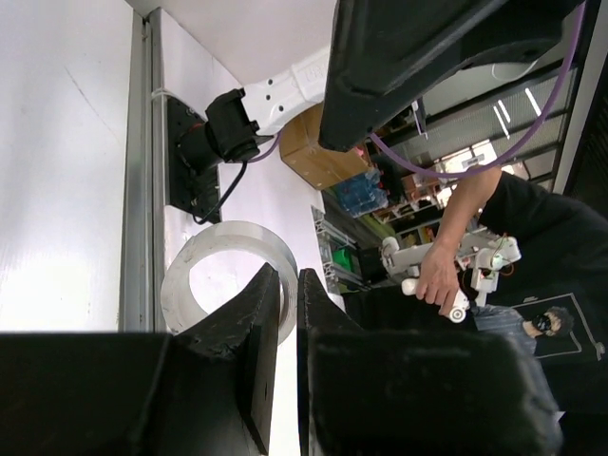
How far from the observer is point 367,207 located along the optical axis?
379.9cm

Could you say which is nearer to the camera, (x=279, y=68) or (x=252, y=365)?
(x=252, y=365)

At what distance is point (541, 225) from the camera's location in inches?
34.63

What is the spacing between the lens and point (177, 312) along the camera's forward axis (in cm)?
13.9

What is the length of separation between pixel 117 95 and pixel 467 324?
856mm

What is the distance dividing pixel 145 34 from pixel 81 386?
0.743 meters

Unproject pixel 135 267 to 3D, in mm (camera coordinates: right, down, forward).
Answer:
(-199, 43, 439)

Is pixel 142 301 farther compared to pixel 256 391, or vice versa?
pixel 142 301

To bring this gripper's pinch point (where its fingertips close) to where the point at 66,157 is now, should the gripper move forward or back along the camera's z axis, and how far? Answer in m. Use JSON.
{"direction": "forward", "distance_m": 0.251}

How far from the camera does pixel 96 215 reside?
0.410 metres

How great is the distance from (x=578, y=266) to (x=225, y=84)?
0.864 m

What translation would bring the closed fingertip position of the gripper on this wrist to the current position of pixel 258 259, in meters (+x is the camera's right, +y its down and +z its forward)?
(-0.077, 0.035, 0.537)

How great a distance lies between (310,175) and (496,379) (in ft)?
3.286

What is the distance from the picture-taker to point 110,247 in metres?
0.413

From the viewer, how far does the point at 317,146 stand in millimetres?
899

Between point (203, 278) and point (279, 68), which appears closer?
point (203, 278)

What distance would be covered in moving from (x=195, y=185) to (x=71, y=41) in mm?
235

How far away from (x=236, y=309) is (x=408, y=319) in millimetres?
916

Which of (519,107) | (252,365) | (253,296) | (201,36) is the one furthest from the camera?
(519,107)

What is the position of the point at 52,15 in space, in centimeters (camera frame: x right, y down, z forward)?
(-30.4, -26.1, 44.7)

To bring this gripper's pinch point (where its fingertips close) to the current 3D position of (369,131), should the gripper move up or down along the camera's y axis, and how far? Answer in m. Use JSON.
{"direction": "up", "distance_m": 0.058}

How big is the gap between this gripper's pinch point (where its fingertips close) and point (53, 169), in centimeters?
35.3

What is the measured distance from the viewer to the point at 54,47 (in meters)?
0.434

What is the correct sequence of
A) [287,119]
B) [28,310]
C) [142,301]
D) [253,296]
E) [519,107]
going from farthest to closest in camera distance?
1. [519,107]
2. [287,119]
3. [142,301]
4. [28,310]
5. [253,296]

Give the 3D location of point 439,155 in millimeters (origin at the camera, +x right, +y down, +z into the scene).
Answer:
(1545, -869, 4250)

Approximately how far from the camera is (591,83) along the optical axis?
275.8 cm

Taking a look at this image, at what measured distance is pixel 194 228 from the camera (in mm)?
542
